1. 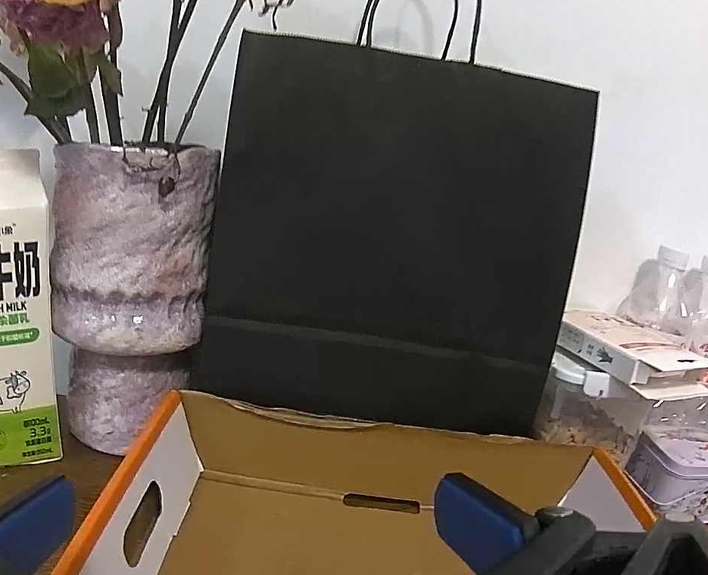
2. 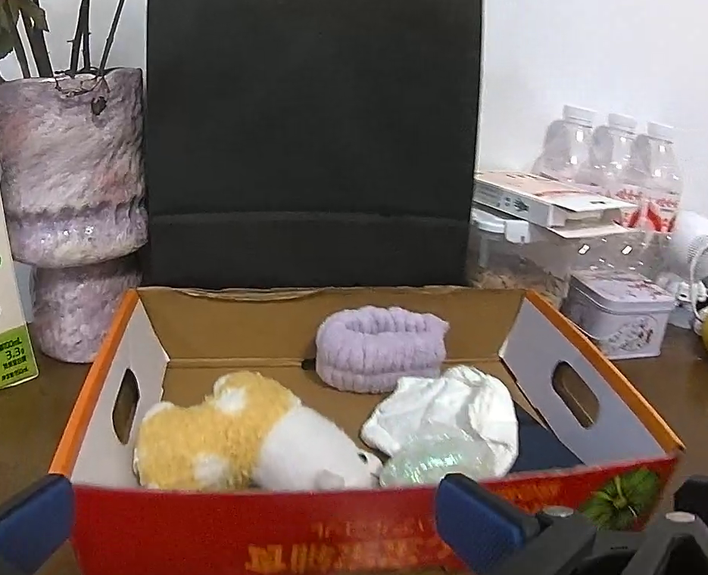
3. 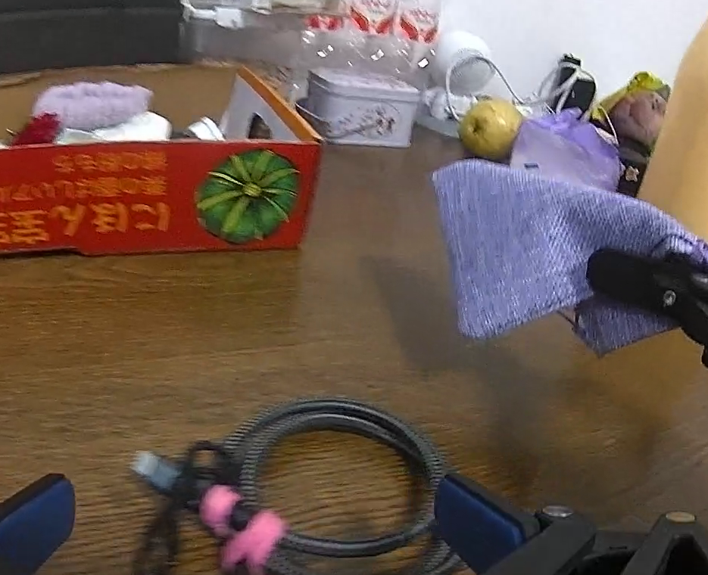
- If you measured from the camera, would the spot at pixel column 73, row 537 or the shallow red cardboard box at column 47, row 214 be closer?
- the spot at pixel column 73, row 537
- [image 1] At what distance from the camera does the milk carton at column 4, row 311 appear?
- 32.6cm
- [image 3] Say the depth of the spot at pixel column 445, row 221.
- 26.6cm
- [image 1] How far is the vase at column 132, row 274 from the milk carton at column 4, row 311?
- 9.4cm
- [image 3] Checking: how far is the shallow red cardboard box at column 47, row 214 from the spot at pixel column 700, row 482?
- 37.4cm
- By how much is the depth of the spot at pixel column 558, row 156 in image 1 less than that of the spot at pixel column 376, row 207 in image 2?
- 7.5cm
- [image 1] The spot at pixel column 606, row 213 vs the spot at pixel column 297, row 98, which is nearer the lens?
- the spot at pixel column 297, row 98
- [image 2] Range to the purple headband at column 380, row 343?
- 40.3cm
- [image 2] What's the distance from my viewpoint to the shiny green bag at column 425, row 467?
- 27.6cm
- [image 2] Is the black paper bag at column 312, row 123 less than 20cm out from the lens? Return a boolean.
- false
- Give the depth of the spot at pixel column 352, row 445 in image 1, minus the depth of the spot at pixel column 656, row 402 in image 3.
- 10.2cm
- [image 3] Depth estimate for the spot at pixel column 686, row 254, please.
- 17.6cm
